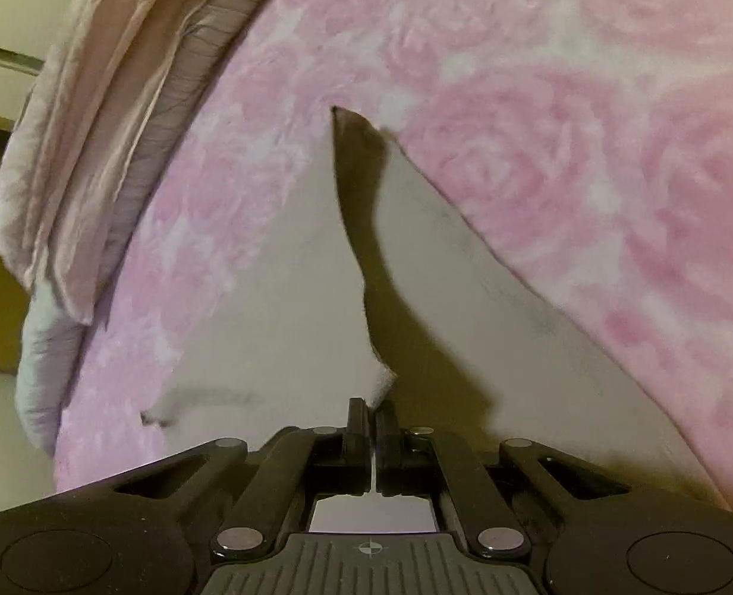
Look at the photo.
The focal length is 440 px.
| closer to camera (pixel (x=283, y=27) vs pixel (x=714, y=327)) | pixel (x=714, y=327) |
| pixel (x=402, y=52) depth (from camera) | 11 inches |
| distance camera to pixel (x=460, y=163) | 9 inches |
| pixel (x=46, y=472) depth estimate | 61 inches |
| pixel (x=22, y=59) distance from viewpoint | 52 inches |
